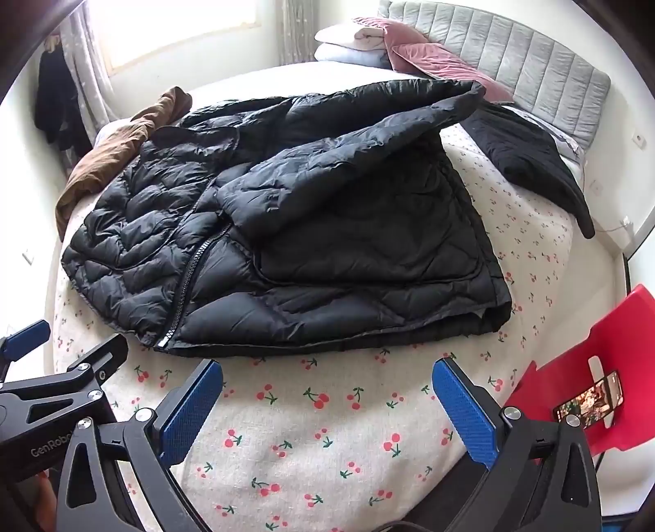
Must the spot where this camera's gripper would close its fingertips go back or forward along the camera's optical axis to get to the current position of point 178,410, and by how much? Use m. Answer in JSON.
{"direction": "back", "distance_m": 0.062}

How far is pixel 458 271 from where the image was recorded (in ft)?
0.672

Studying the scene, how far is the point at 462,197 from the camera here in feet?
0.875

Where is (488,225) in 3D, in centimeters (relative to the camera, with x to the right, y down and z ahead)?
(22.2, -8.0, 29.2)

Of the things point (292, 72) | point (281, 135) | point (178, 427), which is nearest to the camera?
point (178, 427)

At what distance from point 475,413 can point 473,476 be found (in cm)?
13.0

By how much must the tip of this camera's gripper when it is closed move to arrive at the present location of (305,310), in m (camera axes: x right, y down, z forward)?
(-0.019, -0.016, 0.064)

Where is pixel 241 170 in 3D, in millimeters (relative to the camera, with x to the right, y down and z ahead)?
(-121, -157, 311)

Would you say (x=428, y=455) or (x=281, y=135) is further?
(x=281, y=135)

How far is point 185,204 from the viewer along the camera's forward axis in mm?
272

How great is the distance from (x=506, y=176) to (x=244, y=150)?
461mm

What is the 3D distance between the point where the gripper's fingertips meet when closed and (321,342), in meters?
0.046

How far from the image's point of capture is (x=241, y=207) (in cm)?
21.4

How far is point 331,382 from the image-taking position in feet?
0.586

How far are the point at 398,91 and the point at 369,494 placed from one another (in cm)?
46.2

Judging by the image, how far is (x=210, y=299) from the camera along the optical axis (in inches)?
7.70

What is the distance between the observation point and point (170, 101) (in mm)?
500

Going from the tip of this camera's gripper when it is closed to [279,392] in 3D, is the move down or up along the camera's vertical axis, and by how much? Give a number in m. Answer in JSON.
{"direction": "down", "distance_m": 0.044}

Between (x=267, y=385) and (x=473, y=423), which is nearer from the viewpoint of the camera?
(x=473, y=423)

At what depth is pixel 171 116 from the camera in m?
0.526

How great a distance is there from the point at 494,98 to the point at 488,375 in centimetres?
138.0

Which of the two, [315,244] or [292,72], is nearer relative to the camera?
[315,244]

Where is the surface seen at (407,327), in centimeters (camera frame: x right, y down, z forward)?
(6.2, 3.4, 18.8)

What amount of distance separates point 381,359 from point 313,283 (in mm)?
82

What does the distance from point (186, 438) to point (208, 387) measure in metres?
0.028

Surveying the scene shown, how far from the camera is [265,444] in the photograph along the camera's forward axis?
0.146 m

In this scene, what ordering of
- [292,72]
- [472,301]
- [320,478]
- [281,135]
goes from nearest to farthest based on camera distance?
[320,478]
[472,301]
[281,135]
[292,72]
